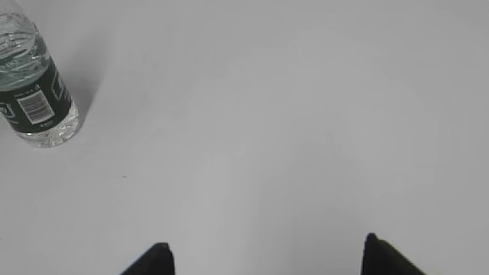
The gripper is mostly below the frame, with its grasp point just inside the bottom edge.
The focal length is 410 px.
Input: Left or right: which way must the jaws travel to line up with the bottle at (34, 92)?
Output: left
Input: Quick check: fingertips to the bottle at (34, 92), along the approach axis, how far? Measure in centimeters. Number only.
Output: 26.2
